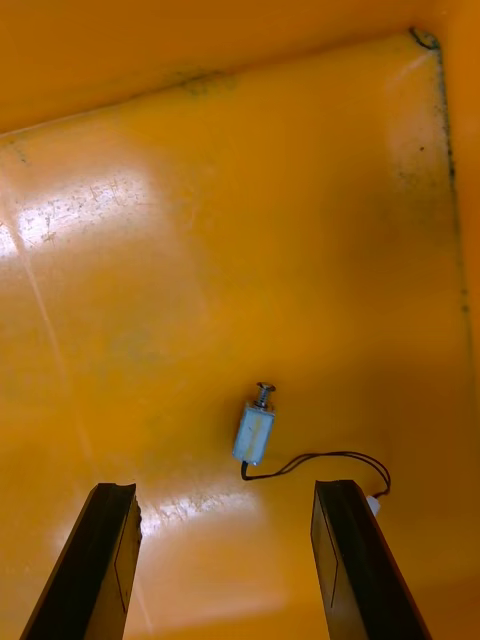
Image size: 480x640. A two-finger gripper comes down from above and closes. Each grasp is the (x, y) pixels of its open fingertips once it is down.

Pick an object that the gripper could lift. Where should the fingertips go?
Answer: [[209, 410], [296, 431]]

